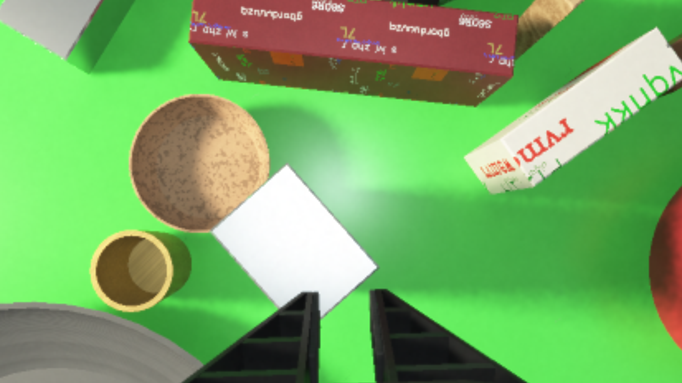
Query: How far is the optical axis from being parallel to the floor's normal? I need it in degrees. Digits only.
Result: 3
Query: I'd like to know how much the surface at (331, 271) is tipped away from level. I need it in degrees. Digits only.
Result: 0
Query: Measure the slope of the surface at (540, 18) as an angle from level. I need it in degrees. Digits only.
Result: 90
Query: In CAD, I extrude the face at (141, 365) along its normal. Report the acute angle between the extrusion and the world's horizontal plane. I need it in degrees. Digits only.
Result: 60
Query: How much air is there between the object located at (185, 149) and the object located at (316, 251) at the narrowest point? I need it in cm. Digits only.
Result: 0.6
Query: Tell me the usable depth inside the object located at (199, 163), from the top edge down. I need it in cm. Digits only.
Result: 1.6
